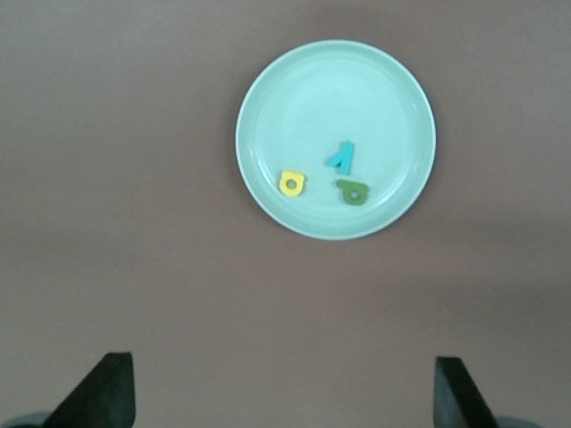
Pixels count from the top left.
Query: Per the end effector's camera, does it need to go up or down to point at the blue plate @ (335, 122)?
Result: Up
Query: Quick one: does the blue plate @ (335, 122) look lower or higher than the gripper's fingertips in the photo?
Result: Higher
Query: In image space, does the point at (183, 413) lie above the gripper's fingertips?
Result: No
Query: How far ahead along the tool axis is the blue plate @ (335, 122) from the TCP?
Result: Approximately 37.5 cm
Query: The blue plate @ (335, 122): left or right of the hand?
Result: Right
